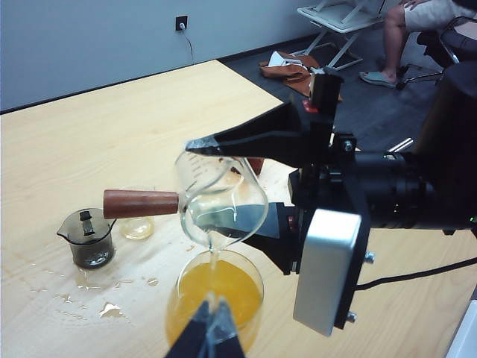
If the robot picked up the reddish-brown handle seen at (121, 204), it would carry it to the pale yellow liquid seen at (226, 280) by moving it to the right in the frame.
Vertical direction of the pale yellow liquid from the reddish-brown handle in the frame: down
